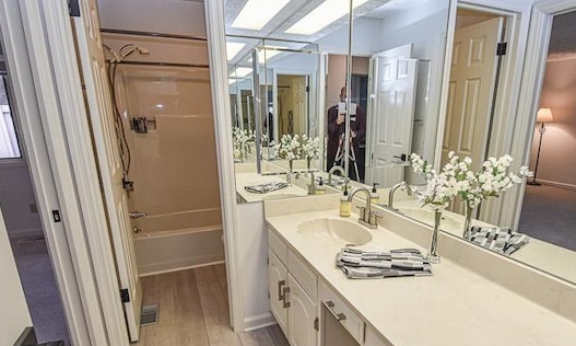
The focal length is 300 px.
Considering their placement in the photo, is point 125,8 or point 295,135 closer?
point 295,135

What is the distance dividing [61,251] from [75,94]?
78cm

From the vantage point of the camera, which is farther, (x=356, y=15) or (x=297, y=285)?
(x=356, y=15)

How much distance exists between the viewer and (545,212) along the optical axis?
3.36 feet

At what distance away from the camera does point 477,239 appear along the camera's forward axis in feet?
3.98

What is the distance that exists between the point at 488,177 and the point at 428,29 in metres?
0.80

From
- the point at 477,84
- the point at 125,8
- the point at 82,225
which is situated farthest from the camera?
the point at 125,8

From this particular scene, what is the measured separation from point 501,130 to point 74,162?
6.16 feet

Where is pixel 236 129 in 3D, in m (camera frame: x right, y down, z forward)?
(-0.32, -0.26, 1.85)

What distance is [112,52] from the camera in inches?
102

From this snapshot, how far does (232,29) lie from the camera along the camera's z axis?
1.85 meters

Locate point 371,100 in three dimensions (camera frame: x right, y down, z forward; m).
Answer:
(0.55, -0.48, 1.98)

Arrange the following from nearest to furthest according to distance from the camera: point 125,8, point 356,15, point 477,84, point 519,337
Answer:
point 519,337 → point 477,84 → point 356,15 → point 125,8

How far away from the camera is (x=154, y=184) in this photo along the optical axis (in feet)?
9.97

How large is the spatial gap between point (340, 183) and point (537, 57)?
1.28 metres

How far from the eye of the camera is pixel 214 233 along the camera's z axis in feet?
9.72

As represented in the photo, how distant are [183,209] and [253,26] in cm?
201

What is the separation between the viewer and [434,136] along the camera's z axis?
146 centimetres

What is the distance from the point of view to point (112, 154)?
6.12 feet

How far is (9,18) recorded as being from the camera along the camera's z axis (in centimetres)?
126

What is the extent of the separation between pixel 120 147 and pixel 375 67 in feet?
7.26

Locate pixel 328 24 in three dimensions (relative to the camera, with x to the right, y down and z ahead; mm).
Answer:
(270, -983, 2027)

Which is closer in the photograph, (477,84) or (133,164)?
(477,84)
